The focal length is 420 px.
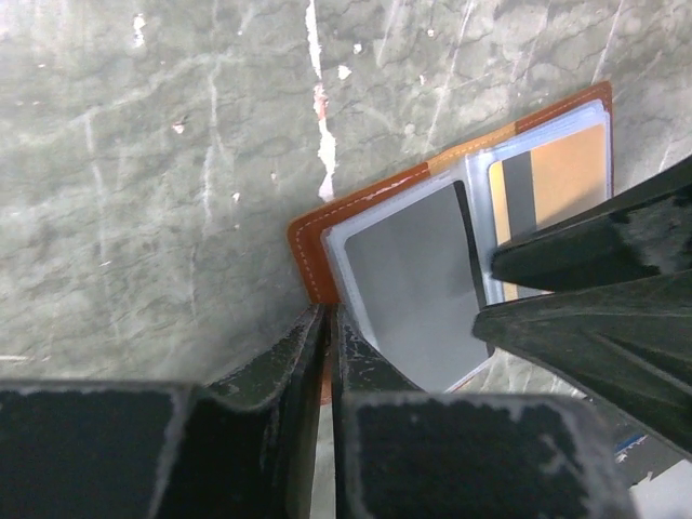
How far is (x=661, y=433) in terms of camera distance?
0.416 feet

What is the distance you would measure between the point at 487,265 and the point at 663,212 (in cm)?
6.2

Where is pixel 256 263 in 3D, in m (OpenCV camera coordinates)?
(-0.029, 0.000, 0.141)

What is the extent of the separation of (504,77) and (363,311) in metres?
0.106

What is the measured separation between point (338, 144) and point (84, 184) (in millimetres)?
76

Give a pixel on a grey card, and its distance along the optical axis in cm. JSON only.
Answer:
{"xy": [416, 275], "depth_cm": 16.1}

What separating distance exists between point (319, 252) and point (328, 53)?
6.3cm

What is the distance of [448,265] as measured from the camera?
6.55 inches

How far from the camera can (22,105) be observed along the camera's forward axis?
0.102m

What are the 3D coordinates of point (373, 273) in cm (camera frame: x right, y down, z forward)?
(1.0, 0.4, 15.1)

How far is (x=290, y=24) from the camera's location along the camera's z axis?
0.405 feet

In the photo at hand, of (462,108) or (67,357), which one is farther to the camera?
(462,108)

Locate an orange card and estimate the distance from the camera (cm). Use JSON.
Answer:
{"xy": [554, 171], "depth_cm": 17.7}

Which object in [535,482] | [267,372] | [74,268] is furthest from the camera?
[74,268]

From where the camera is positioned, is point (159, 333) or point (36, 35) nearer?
point (36, 35)

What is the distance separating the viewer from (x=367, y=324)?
15.5cm

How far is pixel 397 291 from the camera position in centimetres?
15.8

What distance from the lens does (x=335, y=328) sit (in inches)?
4.61

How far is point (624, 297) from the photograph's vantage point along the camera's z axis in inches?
4.55
